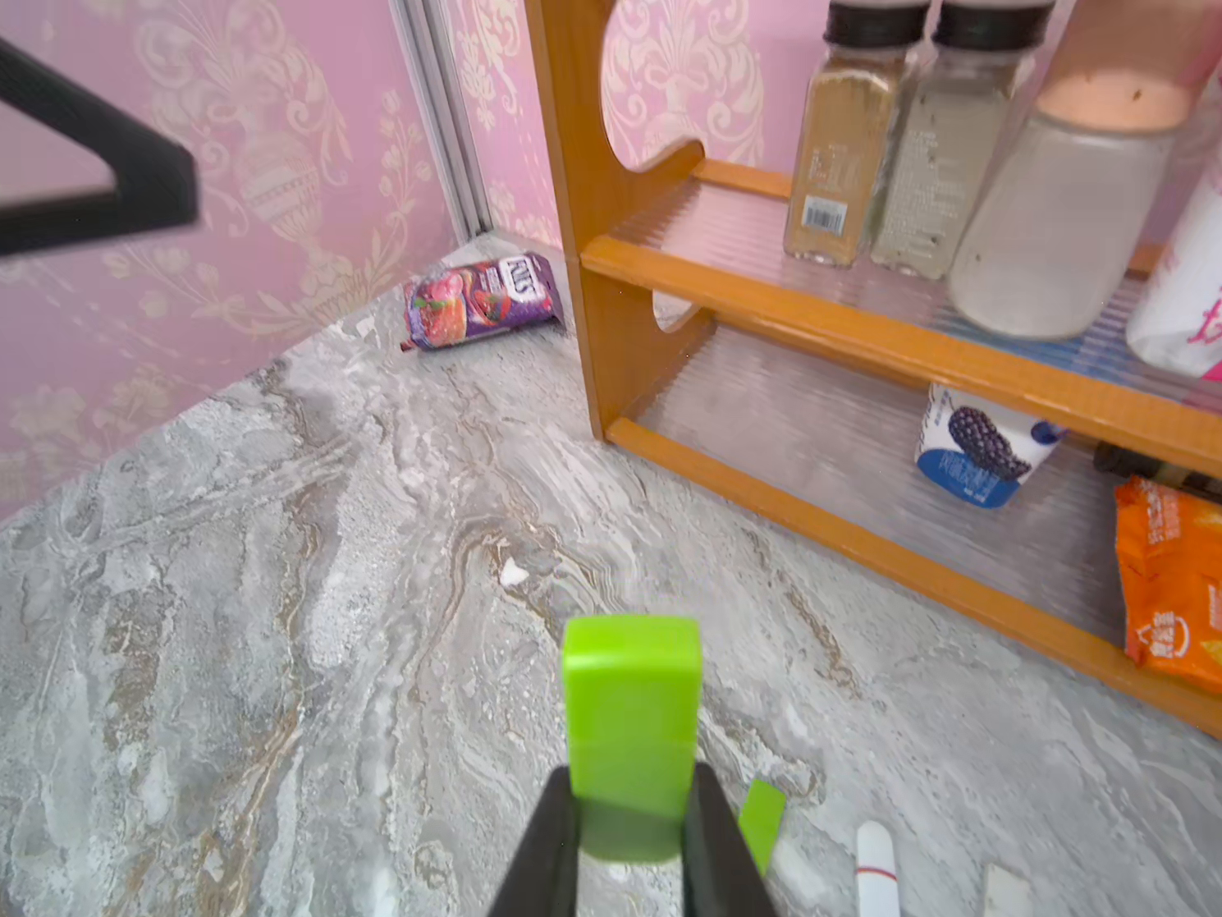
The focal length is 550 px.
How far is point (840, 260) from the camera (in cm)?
29.6
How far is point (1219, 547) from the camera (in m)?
0.294
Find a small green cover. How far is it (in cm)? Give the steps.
Location: (633, 658)
Edges: (568, 738), (696, 738)
Apparent size = 696 − 568 = 128 px
True size ≈ 1.8 cm
Depth = focal length × true size ÷ apparent size = 550 × 1.8 ÷ 128 = 7.7 cm
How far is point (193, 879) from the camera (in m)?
0.278
